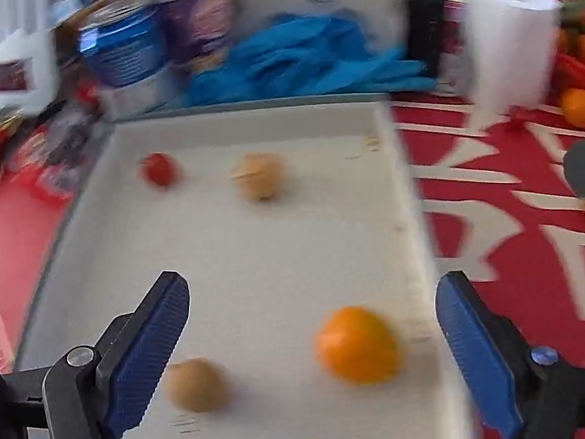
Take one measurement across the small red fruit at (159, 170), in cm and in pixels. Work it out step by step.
Actual size ~ 2.7 cm
Opposite edges: (147, 155), (172, 185)
Size in the image = sqrt((172 - 147)**2 + (185 - 155)**2) = 39 px
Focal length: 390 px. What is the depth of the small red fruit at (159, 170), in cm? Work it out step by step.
Distance from the camera = focal length * actual size / size in the image = 390 * 2.7 / 39 = 27.0 cm
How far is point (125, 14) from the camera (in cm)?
23.3
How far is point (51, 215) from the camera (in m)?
0.252
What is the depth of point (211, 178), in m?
0.262
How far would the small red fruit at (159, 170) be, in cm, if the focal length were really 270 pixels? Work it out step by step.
Distance from the camera = focal length * actual size / size in the image = 270 * 2.7 / 39 = 18.7 cm
